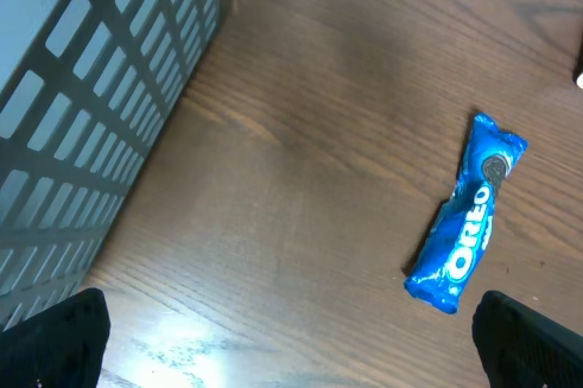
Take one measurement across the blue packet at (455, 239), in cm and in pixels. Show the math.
Physical span: about 18.1 cm
Endpoints: (429, 303), (502, 131)
Span in the image = sqrt((502 - 429)^2 + (303 - 131)^2) = 187 px
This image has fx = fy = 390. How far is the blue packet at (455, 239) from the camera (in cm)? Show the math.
Distance = focal length * physical span / span in the image = 390 * 18.1 / 187 = 37.7 cm
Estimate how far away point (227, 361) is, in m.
0.35
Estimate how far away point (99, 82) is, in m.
0.21
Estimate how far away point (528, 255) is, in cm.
39.0
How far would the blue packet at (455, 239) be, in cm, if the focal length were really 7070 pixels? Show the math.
Distance = focal length * physical span / span in the image = 7070 * 18.1 / 187 = 684.3 cm
